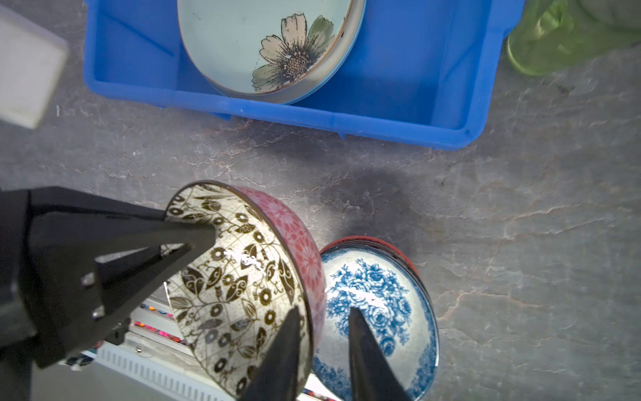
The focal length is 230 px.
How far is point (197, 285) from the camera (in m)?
0.159
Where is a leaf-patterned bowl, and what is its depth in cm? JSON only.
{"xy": [232, 295], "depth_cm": 16.8}
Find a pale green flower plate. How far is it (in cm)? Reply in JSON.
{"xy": [268, 50], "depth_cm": 24.4}
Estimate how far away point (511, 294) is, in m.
0.247
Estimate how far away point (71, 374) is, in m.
0.383
